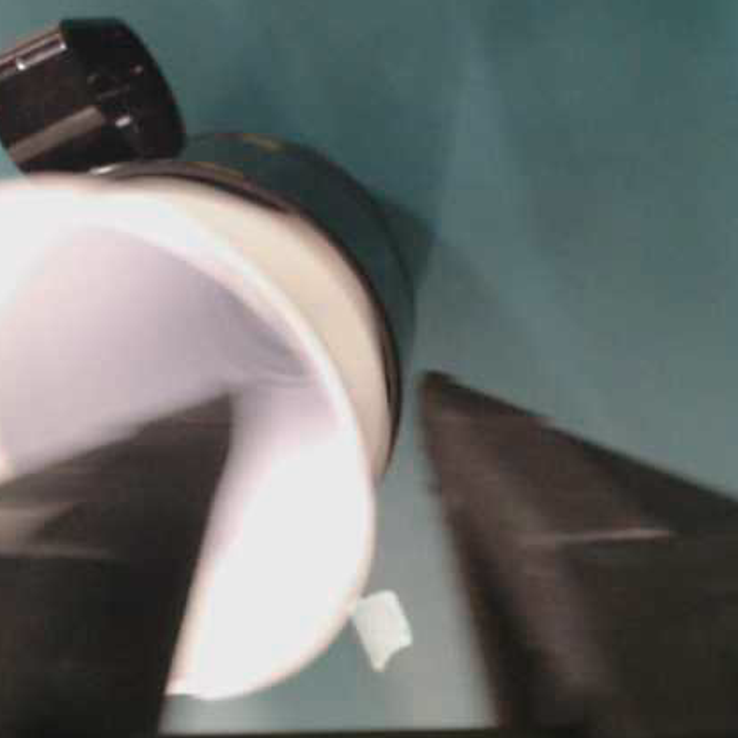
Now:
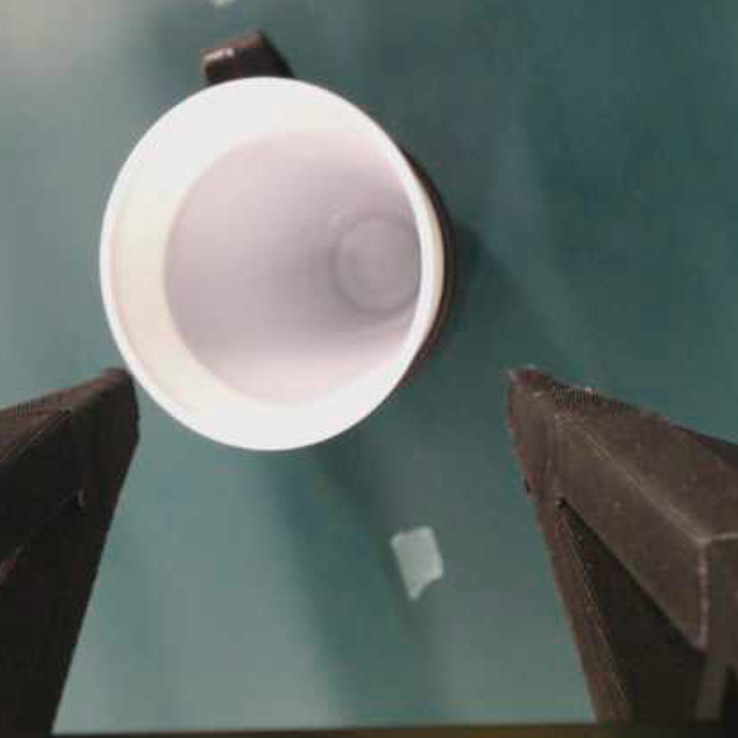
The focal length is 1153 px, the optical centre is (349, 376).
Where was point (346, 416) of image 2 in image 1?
[254, 648]
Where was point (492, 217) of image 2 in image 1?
[445, 199]
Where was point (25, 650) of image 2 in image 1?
on the gripper
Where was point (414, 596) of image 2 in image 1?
[379, 668]
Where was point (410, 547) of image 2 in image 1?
[373, 614]
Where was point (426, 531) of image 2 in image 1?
[389, 595]
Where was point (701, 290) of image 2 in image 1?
[735, 282]
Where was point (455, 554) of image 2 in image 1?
[426, 619]
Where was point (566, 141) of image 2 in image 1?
[544, 86]
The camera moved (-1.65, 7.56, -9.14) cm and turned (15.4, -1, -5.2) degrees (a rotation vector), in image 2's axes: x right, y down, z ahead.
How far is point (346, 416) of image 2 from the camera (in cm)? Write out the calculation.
Match in image 1: (254, 648)
Lens distortion: small
Without the rotation = (254, 648) rotated by (-15.4, 1, 5.2) degrees = (223, 995)
Parallax in y = 995 - 416 = 579 px
Pixels from centre = 995 - 376 = 619 px
Depth = (focal length * move down - pixels from centre * move ahead) / parallax = (1153 * 7.56 - 619 * (-9.14)) / 579 = (8716.68 - (-5657.66)) / 579 = 14374.34 / 579 = 24.8 cm
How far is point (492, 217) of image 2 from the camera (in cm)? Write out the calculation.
Match in image 1: (445, 199)
Lens distortion: small
Without the rotation = (445, 199) rotated by (-15.4, 1, 5.2) degrees = (466, 521)
Parallax in y = 521 - 217 = 304 px
Pixels from centre = 521 - 376 = 145 px
Depth = (focal length * move down - pixels from centre * move ahead) / parallax = (1153 * 7.56 - 145 * (-9.14)) / 304 = (8716.68 - (-1325.3)) / 304 = 10041.98 / 304 = 33.0 cm
